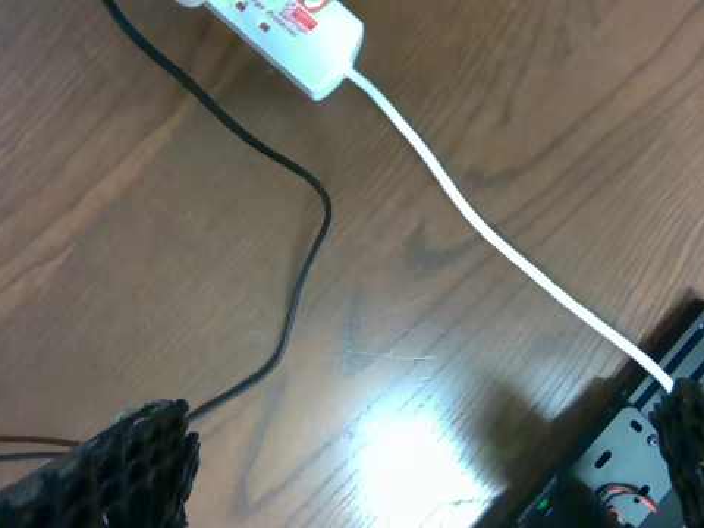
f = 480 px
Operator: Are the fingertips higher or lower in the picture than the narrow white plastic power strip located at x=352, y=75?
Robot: lower
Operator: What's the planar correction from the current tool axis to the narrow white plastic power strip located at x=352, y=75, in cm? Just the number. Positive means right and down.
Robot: [-4.4, -5.1]
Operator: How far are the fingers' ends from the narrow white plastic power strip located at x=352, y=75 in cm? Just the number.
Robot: 31.3
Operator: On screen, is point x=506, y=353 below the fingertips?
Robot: no
